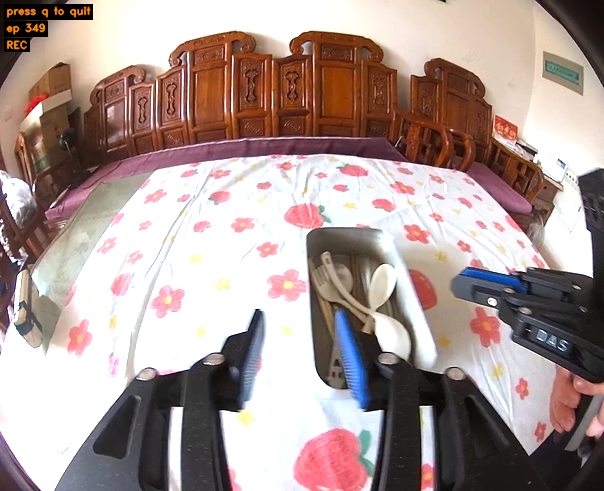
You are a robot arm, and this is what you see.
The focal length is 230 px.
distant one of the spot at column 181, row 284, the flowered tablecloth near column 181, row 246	The flowered tablecloth near column 181, row 246
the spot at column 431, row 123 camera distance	732 mm
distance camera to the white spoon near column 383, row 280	285 mm
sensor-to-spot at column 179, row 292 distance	292 mm
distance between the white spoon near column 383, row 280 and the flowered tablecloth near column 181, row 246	322 mm
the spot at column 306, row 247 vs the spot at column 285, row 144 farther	The spot at column 285, row 144
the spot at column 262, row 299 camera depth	293 mm
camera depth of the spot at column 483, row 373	206 mm
